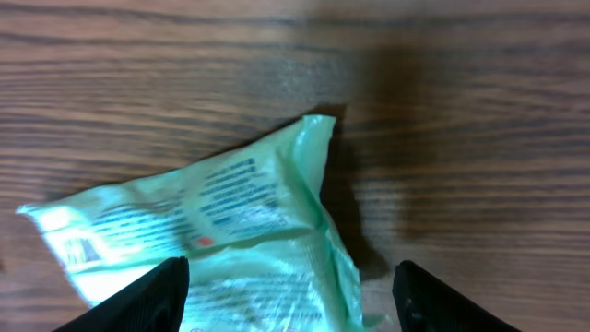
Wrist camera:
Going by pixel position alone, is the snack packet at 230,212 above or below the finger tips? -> above
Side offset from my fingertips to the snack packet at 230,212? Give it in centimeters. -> left by 2.1
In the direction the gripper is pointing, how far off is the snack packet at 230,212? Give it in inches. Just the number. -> 0.5
